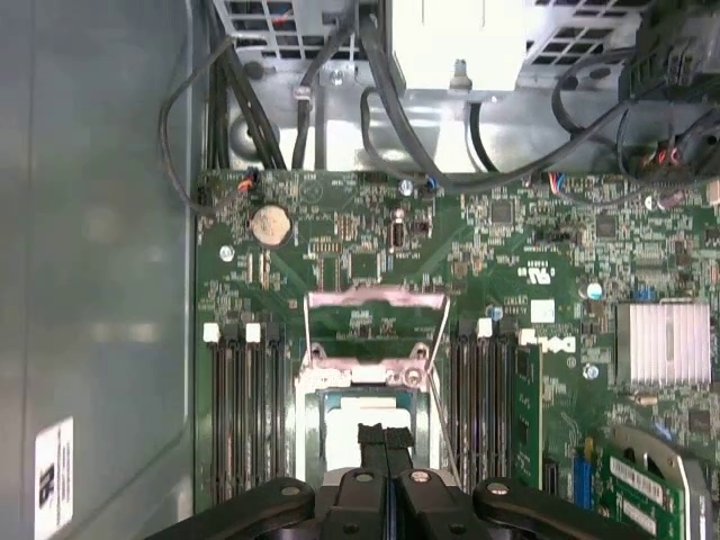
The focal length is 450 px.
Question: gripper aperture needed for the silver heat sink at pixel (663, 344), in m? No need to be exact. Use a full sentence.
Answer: The estimated width of the silver heat sink at pixel (663, 344) is 0.05 m.

